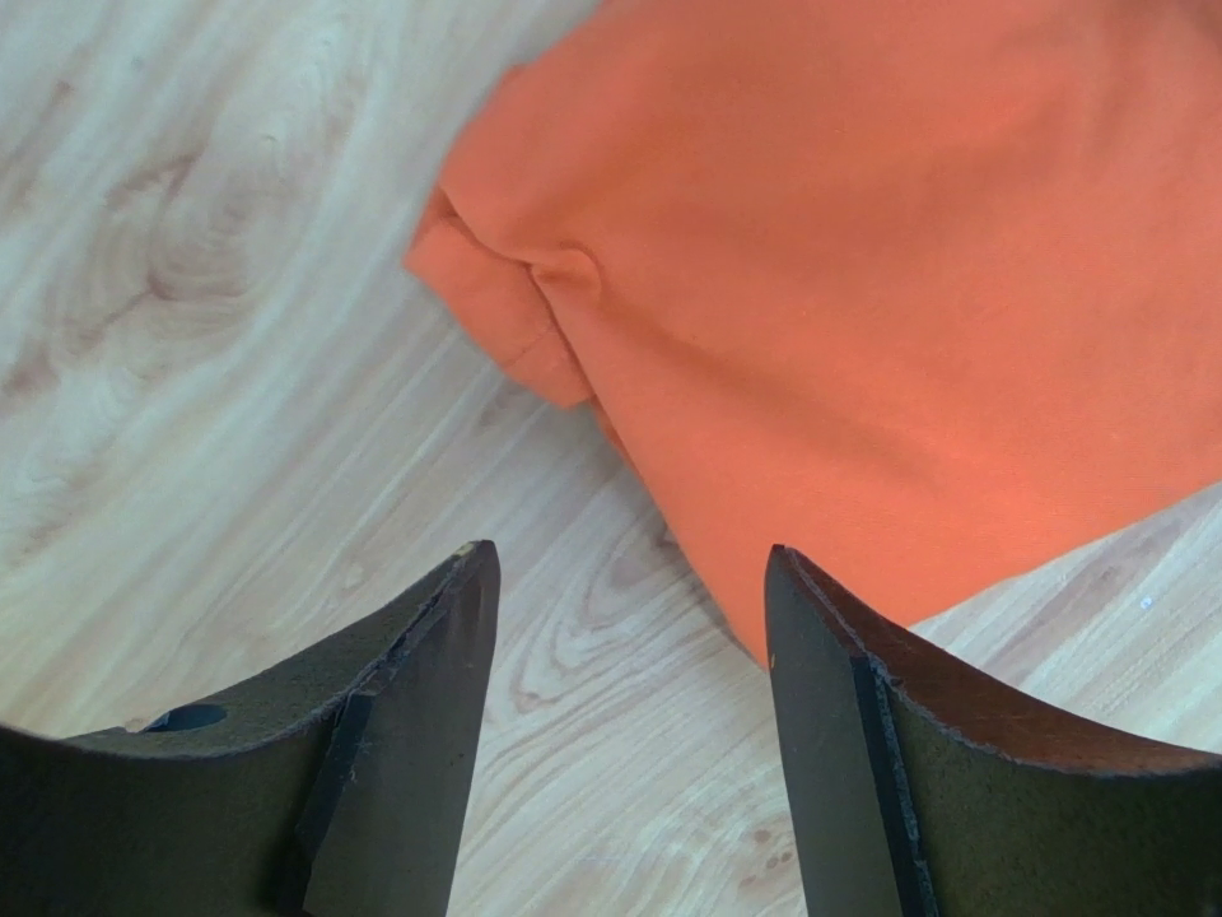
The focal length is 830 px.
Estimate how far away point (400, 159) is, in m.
0.250
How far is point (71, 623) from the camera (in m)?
0.290
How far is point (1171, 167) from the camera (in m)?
0.198
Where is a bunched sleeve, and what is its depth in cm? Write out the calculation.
Pixel: (508, 306)
Opposite edges: (423, 217), (586, 400)
Apparent size = √((586 - 423)² + (400 - 217)²) = 245 px
Physical size ≈ 7.4 cm
Depth = focal length · physical size / apparent size = 830 · 7.4 / 245 = 25.1 cm
